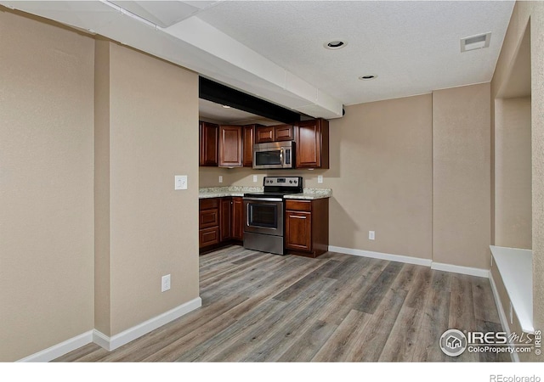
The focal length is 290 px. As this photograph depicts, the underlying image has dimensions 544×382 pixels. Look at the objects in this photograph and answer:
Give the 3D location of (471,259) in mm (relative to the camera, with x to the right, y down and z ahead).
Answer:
(2435, 836, 3602)

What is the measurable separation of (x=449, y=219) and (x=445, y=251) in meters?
0.42

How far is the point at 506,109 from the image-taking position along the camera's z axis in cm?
292

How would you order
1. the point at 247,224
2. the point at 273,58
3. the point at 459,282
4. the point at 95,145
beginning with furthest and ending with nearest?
the point at 247,224 → the point at 459,282 → the point at 273,58 → the point at 95,145

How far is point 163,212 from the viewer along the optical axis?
7.92 feet

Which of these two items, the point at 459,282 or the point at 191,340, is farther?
the point at 459,282

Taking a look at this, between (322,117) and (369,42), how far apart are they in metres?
2.07

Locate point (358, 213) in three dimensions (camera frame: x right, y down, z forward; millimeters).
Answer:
(1318, 344, 4504)

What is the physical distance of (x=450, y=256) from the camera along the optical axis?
12.2ft

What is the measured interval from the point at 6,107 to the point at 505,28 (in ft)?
11.3

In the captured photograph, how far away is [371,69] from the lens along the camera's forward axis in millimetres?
3088

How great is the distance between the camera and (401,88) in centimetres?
376

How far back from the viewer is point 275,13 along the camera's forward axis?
2.04 metres

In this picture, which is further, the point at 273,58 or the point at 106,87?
the point at 273,58

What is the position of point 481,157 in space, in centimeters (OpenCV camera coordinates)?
(249, -40, 350)

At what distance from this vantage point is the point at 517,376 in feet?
3.88

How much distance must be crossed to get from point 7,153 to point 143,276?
1177mm

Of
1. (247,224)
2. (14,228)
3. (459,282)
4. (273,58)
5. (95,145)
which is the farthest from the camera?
(247,224)

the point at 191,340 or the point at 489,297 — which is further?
the point at 489,297

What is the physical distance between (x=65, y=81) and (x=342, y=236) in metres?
3.94

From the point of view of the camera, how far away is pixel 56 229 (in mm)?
1968

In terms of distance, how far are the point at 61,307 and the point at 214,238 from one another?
286cm

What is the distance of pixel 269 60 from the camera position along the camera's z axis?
2855mm
